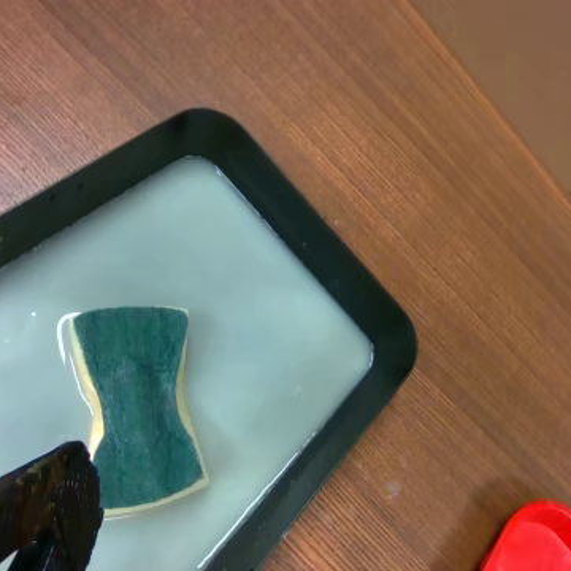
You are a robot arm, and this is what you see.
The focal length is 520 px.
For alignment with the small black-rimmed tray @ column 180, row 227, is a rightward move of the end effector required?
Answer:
No
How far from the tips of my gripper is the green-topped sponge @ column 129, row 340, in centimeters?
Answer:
About 17.1 centimeters
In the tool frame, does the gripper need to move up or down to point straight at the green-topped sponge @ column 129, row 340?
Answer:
Down
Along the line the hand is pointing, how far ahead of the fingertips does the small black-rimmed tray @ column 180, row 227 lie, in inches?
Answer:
About 8.1 inches
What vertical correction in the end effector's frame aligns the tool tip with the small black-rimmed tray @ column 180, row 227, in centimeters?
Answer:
Down by 2.6 centimeters
